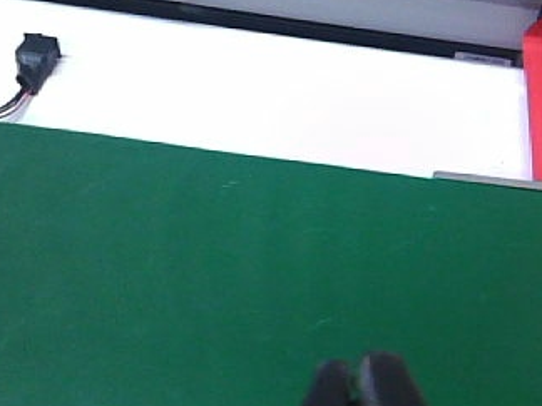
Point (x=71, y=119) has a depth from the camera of 49.0 centimetres.
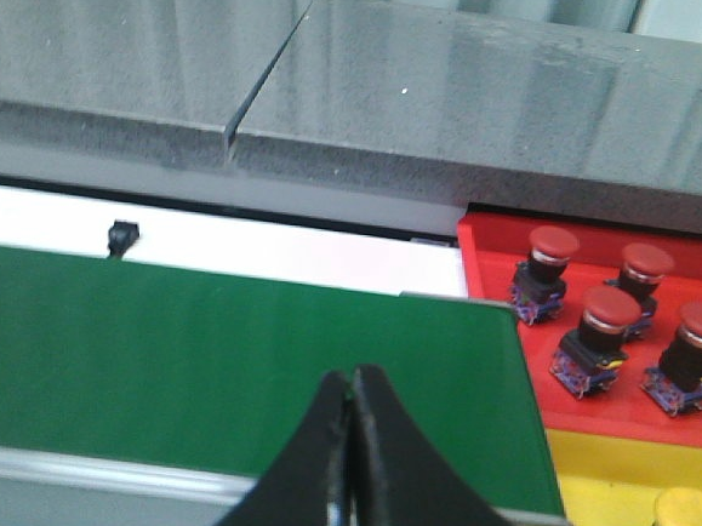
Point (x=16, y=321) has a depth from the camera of 33.4 centimetres.
